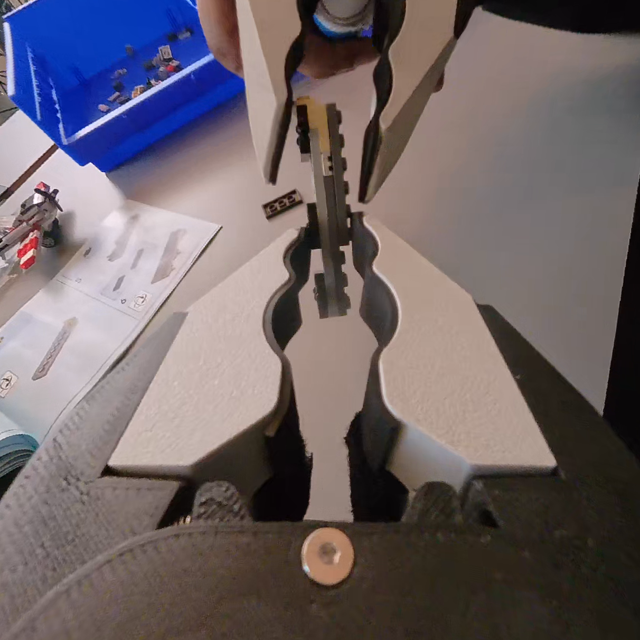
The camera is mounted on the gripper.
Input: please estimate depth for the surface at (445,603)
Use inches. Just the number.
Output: 2.0
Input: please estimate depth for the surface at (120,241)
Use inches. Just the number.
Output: 14.7
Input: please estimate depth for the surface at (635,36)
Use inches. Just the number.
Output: 11.7
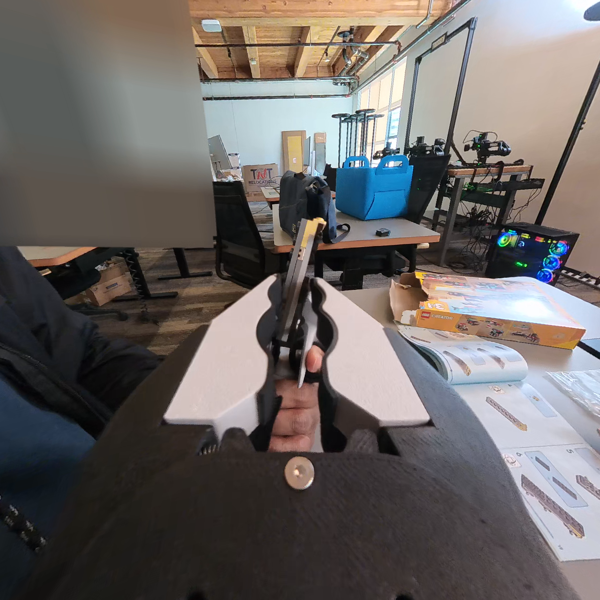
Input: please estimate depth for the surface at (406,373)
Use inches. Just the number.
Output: 3.0
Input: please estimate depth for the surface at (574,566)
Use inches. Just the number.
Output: 8.6
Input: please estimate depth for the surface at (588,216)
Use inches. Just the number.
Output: 89.1
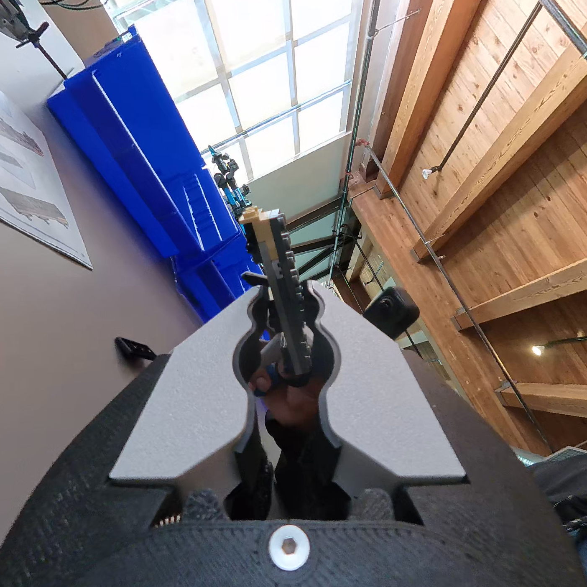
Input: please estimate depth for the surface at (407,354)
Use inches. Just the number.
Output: 3.7
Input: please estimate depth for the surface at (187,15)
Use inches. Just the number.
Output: 106.4
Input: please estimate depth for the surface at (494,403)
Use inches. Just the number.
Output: 189.2
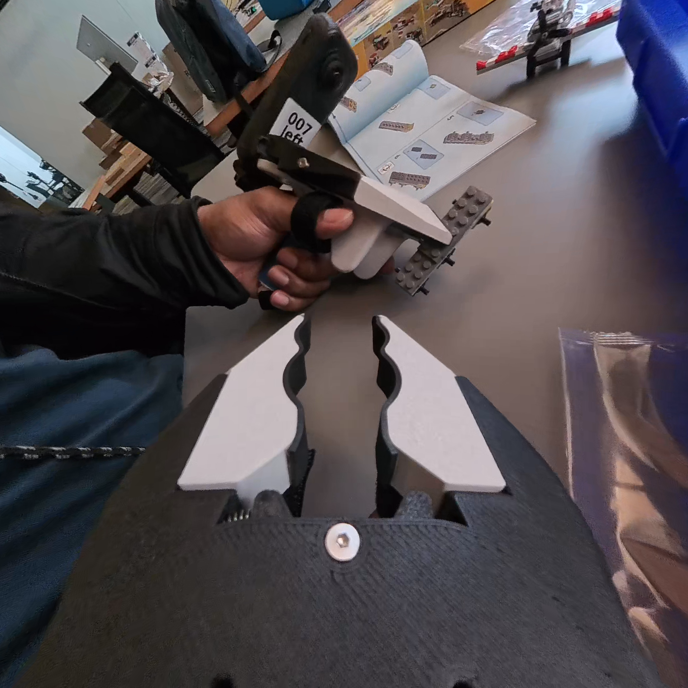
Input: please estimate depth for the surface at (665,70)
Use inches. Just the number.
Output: 5.6
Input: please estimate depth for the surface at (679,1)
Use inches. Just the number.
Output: 6.9
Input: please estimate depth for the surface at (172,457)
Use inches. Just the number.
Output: 2.7
